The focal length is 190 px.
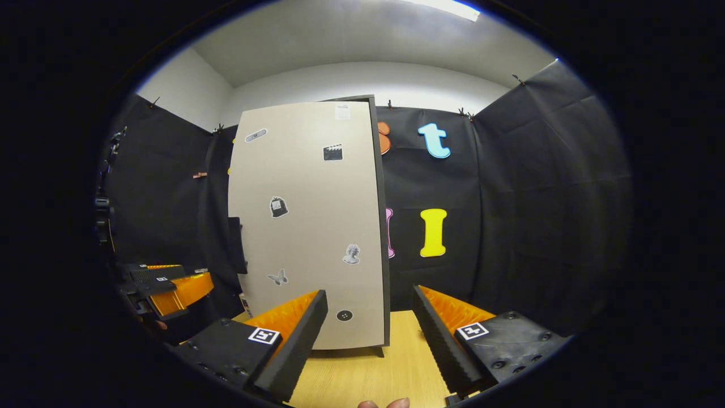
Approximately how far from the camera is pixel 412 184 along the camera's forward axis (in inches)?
32.65

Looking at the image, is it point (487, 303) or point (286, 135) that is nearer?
point (286, 135)

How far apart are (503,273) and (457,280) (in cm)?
26.8

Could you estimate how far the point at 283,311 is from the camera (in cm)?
9.8

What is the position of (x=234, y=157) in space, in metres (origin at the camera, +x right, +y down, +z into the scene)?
(-0.313, -0.139, 0.340)

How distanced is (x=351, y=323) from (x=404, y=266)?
1.761 ft

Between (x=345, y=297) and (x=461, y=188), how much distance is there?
2.589 feet

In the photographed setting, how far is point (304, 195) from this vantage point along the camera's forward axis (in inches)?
13.65

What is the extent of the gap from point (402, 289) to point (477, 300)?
439 mm

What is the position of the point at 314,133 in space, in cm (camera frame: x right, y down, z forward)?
(-10.9, -18.4, 35.1)

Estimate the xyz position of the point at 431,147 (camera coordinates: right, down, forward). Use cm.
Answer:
(34.0, -35.2, 82.4)

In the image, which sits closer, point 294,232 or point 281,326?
point 281,326

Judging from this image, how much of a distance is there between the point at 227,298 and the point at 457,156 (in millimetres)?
1697

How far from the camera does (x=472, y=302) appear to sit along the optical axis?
0.759m

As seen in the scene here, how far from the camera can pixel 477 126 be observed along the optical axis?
775mm

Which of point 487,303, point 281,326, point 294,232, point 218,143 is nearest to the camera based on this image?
point 281,326

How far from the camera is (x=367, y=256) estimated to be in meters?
0.344

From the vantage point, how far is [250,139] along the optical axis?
0.342m

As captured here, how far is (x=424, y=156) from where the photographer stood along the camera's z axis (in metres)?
0.826

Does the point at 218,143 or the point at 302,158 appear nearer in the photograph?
the point at 302,158

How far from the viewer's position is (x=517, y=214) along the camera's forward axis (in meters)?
0.560

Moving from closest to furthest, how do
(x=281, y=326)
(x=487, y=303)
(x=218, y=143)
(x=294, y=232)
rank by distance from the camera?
(x=281, y=326), (x=294, y=232), (x=487, y=303), (x=218, y=143)

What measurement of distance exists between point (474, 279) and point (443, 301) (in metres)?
0.952
